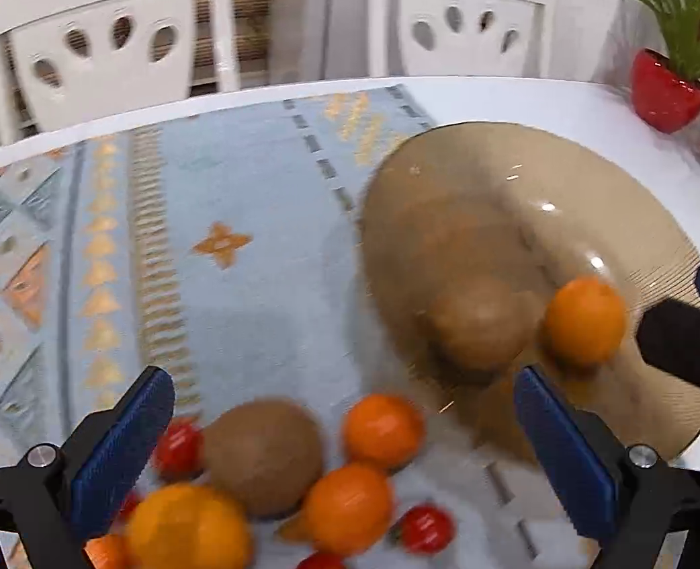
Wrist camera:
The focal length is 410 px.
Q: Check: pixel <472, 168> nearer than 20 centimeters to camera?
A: no
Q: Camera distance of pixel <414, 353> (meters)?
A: Somewhere near 0.232 meters.
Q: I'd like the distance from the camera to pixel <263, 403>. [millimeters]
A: I'd say 191 millimeters.
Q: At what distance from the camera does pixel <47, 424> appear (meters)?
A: I'd say 0.197 meters.
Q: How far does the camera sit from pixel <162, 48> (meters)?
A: 1.326 meters.
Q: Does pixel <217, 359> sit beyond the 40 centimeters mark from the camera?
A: no
